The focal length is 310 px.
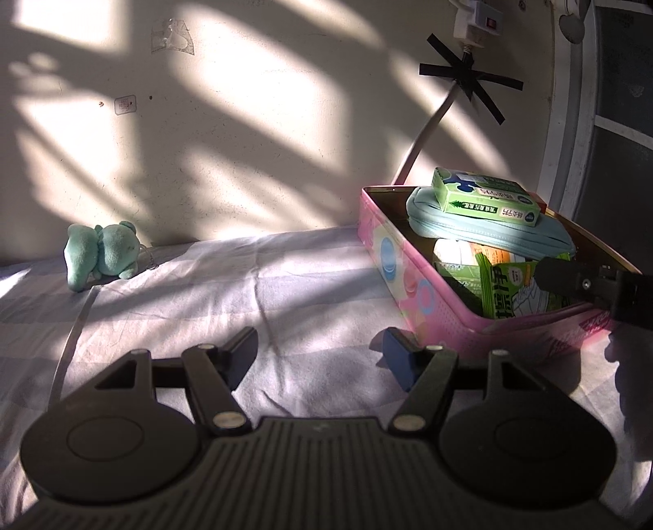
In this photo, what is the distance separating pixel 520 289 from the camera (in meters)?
0.22

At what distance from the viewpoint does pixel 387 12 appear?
312mm

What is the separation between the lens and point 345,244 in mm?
416

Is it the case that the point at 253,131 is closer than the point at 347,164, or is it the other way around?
the point at 253,131

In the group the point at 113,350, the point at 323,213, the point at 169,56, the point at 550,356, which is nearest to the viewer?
the point at 550,356

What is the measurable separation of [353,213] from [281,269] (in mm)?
173

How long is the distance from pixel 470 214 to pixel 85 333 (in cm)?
43.2

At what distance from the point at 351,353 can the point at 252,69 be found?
1.159 feet

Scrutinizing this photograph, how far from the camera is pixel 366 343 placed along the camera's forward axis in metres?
0.25

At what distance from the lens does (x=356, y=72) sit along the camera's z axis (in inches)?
14.05

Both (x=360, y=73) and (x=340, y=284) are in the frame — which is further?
(x=360, y=73)

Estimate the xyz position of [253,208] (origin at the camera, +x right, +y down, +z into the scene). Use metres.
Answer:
(-0.095, -0.079, 0.433)

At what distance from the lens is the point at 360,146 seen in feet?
1.37

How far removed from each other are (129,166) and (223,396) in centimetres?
40.8

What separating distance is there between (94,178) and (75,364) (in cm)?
28.0

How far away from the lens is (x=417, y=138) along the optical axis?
1.392 ft

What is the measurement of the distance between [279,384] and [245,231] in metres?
0.28

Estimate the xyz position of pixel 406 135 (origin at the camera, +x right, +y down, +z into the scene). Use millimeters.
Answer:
(134, -192, 420)

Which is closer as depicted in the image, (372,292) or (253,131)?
(372,292)

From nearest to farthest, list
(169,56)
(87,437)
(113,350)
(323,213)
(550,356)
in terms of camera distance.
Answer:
(87,437), (550,356), (113,350), (169,56), (323,213)

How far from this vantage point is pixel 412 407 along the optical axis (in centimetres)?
6.5

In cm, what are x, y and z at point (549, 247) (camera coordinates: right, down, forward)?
(25.7, -1.6, 26.7)

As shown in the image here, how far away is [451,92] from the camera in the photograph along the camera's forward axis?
390 millimetres
